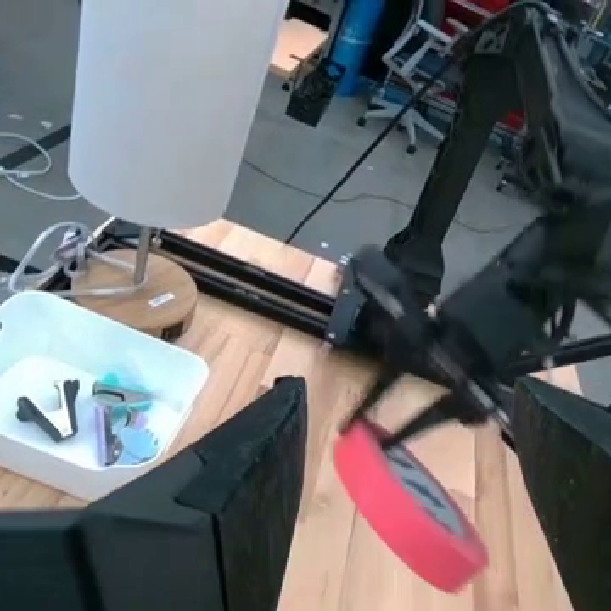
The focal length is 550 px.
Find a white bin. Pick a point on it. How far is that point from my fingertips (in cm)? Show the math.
Where the fingertips would meet: at (415, 407), depth ≈ 11.0 cm
White bin: at (41, 341), depth ≈ 53.6 cm
Ahead = object depth - fingertip depth = 53.6 - 11.0 = 42.6 cm
Right of the fingertips ≈ -32.7 cm
Down from the fingertips ≈ 1.1 cm
Straight-line distance = sqrt(ahead^2 + right^2 + down^2) = sqrt(42.6^2 + (-32.7)^2 + 1.1^2) = 53.7 cm
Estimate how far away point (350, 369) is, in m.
0.72
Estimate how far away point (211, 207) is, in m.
0.55
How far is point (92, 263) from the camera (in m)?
0.64
